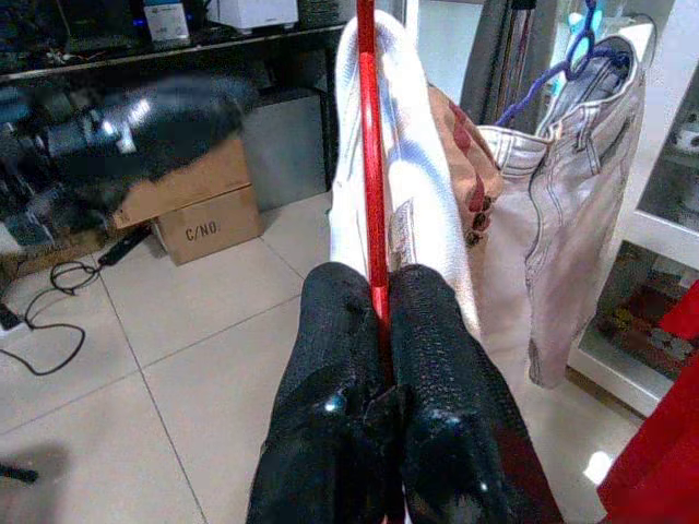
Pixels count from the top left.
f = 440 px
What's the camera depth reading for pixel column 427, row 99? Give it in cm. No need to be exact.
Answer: Approx. 13 centimetres.
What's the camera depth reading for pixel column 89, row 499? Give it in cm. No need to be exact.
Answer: Approx. 91 centimetres.
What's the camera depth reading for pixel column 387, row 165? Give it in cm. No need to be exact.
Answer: Approx. 13 centimetres.
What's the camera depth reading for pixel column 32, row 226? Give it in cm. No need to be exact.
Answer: Approx. 16 centimetres.
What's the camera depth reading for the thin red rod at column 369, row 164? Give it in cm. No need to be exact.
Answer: Approx. 12 centimetres.
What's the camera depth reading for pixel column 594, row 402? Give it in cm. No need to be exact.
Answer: Approx. 94 centimetres.
